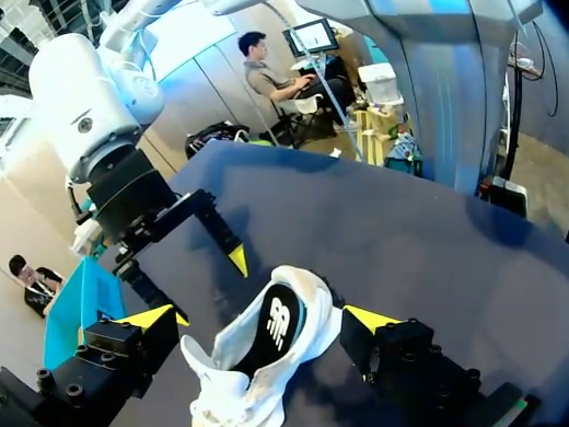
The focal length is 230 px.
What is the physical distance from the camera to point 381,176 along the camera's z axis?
42.7 centimetres

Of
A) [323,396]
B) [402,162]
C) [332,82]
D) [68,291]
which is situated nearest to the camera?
[323,396]

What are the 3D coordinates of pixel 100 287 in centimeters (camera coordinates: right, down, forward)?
(-49.0, 19.7, 45.2)

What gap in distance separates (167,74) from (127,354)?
195.8 centimetres

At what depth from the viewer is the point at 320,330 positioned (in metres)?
0.23

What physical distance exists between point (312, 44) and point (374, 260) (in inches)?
96.58

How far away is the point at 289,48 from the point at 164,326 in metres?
2.82

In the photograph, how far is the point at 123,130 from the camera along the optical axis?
0.17 meters

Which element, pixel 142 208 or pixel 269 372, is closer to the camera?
pixel 142 208

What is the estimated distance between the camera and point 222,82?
184.3 cm

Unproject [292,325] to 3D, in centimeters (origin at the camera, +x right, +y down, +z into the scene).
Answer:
(1.1, 11.8, 22.5)

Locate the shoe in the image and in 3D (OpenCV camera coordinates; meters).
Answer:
(262, 360), at (-0.022, 0.174, 0.233)

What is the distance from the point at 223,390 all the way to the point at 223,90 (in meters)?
2.24

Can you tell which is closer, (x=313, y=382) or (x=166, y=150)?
(x=313, y=382)

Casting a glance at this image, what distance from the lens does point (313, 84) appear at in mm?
1741

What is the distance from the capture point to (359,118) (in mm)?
2056

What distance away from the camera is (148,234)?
202mm

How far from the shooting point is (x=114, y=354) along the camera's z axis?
0.06m
